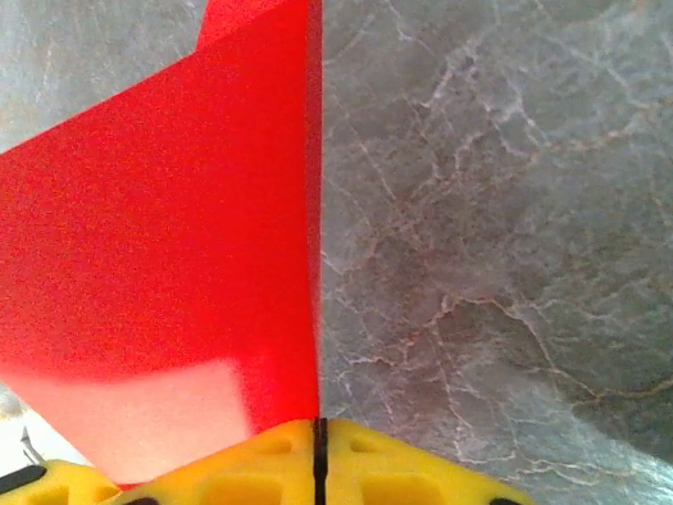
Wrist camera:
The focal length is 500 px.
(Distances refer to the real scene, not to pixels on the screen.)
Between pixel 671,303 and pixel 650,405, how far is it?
1.9 centimetres
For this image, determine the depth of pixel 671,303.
7.8 centimetres
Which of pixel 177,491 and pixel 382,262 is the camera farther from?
pixel 382,262
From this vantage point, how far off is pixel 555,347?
9.3 centimetres
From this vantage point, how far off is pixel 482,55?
8.9 centimetres
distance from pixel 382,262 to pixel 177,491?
6.8 centimetres
